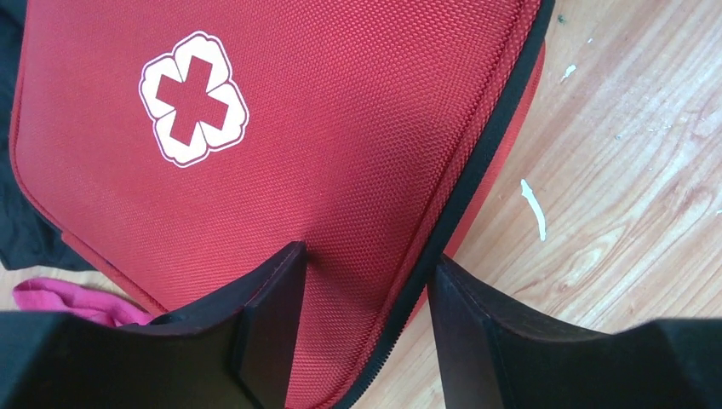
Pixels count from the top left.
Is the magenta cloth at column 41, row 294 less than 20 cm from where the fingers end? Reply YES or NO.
NO
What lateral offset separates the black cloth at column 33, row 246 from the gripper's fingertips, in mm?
left by 340 mm
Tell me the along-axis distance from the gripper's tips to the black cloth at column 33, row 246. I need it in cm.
11.8 cm
